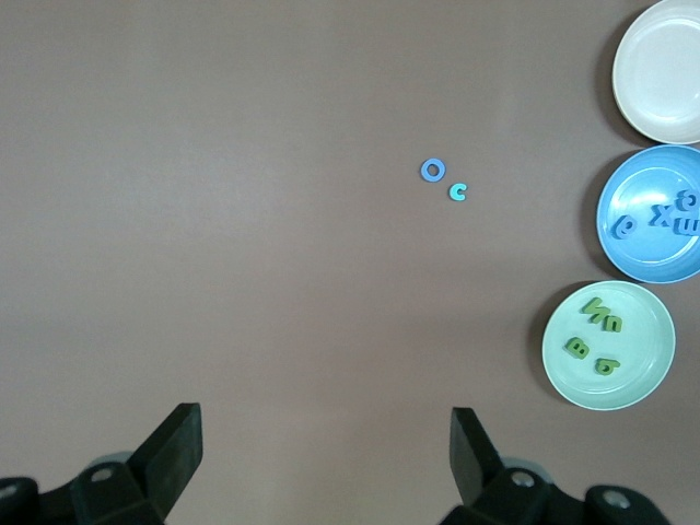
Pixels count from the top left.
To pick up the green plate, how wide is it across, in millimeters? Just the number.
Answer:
194
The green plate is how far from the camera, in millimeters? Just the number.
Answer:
633
